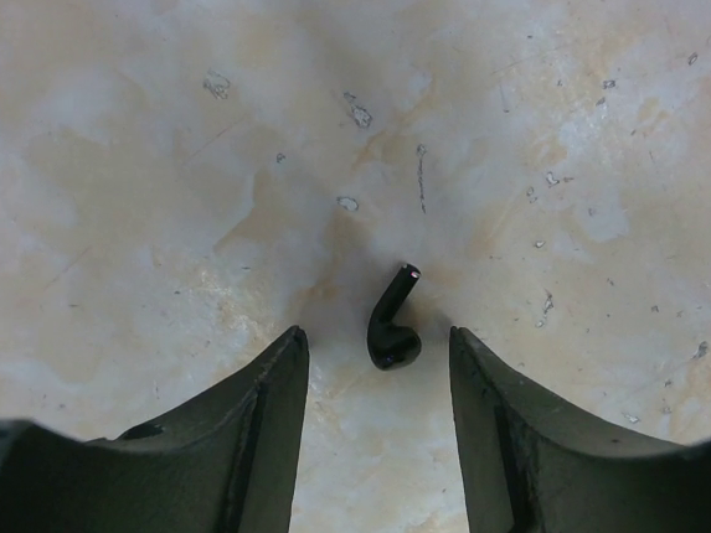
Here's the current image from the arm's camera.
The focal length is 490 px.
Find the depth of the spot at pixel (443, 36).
It's 12.5 cm away.
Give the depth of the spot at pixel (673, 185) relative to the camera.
The spot at pixel (673, 185) sits about 13.4 cm away.
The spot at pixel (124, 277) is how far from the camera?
14.9 cm.
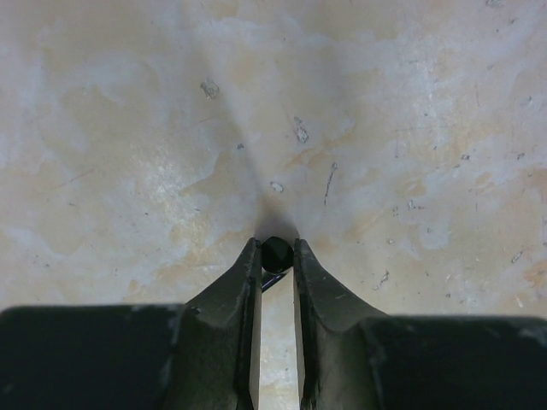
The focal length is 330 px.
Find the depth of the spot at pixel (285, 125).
It's 13.1 cm away.
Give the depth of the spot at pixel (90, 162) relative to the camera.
The spot at pixel (90, 162) sits about 13.9 cm away.
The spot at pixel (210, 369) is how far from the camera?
5.1 cm.
